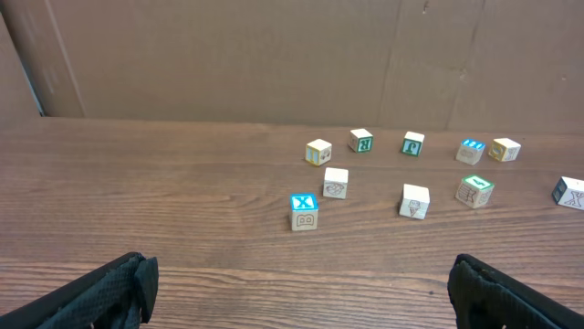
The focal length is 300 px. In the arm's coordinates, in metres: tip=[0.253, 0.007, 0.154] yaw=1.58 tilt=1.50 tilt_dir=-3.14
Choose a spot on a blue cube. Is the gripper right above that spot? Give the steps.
Blue cube: pixel (304, 212)
Where the gripper would land: below the image
Error right in the image ≈ 0.019 m
Error up in the image ≈ 0.197 m
Image right, in the arm's axes = (cos(yaw), sin(yaw)) = (cos(1.58), sin(1.58)) = (-0.009, 1.000)
Image up, in the arm's axes = (-sin(yaw), cos(yaw)) = (-1.000, -0.009)
Move = error right · image right + error up · image up = 0.019 · (-0.009, 1.000) + 0.197 · (-1.000, -0.009) = (-0.197, 0.017) m
Target = tip + move = (0.253, 0.007) + (-0.197, 0.017) = (0.056, 0.024) m
Length of the move = √((-0.197)² + 0.017²) = 0.198 m
Lined up (within 0.02 m)? 0.198 ≥ 0.02, so no
